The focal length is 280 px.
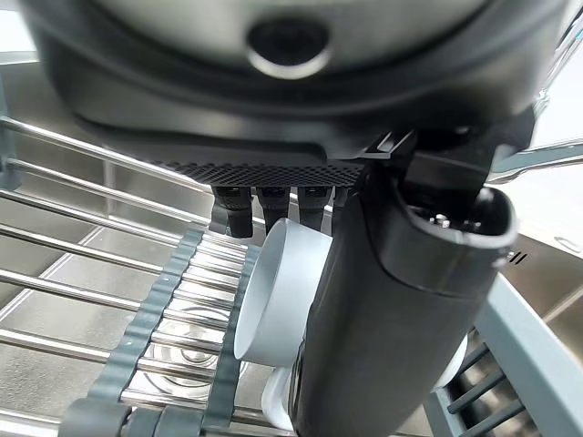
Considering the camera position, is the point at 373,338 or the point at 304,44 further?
the point at 373,338

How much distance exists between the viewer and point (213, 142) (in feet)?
0.198

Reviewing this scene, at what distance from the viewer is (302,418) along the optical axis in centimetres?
9.5

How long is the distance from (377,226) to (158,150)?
5.2 cm

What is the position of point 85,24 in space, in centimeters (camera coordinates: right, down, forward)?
(-3.4, -3.2, 4.2)

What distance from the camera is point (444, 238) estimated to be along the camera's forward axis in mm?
54

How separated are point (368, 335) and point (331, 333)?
0.013 meters

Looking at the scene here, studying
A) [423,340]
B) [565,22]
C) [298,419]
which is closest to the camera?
[565,22]

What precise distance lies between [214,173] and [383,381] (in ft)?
0.253

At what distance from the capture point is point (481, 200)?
63mm

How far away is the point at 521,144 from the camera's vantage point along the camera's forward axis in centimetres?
5.9

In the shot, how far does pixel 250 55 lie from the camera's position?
0.048 metres

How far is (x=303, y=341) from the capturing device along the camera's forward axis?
4.16 inches

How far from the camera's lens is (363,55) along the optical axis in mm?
47

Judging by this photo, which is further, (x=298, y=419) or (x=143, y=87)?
(x=298, y=419)

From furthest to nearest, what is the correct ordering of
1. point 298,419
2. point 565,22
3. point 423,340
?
1. point 298,419
2. point 423,340
3. point 565,22

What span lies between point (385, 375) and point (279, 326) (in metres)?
0.052

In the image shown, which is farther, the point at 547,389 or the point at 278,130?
the point at 547,389

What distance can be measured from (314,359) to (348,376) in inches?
0.50

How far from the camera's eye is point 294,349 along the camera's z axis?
0.392 ft

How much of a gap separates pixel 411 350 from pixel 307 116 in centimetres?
6.1

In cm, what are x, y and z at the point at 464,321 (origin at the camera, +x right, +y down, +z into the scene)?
(3.8, 2.2, 6.6)

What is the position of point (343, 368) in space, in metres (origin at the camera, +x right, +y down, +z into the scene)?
(0.012, 0.040, 0.080)
